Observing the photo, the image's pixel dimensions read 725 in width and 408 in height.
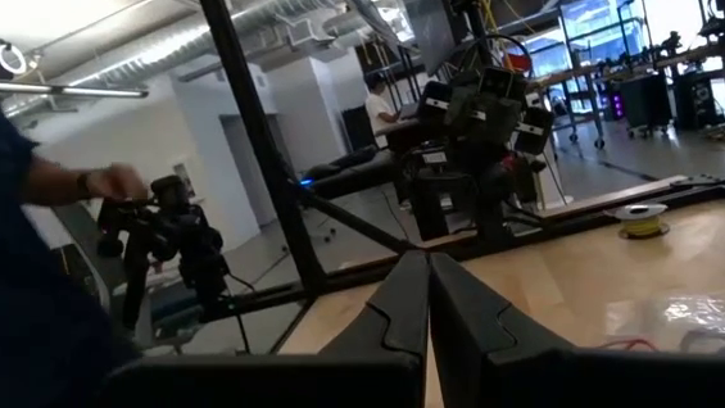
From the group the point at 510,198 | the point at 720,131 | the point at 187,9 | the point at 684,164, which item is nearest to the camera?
the point at 510,198

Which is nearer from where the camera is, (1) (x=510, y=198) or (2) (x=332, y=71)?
(1) (x=510, y=198)

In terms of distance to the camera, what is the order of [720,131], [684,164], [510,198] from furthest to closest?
[720,131] → [684,164] → [510,198]

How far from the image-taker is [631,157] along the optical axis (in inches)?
152.24

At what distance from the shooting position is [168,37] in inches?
179.23

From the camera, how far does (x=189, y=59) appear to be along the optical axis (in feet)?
15.852

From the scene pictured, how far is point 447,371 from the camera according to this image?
0.267 ft

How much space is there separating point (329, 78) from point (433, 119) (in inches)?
202.12

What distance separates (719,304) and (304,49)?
18.361 ft

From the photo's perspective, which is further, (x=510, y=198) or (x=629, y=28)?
(x=629, y=28)

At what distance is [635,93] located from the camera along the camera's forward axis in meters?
4.447

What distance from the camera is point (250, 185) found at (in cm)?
569.4

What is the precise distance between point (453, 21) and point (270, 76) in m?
4.903

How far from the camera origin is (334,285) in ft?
2.712

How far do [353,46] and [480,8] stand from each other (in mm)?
4327

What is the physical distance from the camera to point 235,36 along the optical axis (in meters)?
0.773

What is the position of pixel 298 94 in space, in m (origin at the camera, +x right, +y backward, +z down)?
(-0.840, -5.534, -1.447)

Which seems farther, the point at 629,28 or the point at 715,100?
the point at 629,28

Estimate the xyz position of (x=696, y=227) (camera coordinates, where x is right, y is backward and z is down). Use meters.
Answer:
(0.479, -0.571, 0.034)

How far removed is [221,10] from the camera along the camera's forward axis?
0.752m

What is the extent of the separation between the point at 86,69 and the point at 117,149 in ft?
3.137

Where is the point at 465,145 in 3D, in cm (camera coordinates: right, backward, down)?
(17.9, -71.9, -10.2)

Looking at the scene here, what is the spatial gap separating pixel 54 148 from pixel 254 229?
8.340 ft
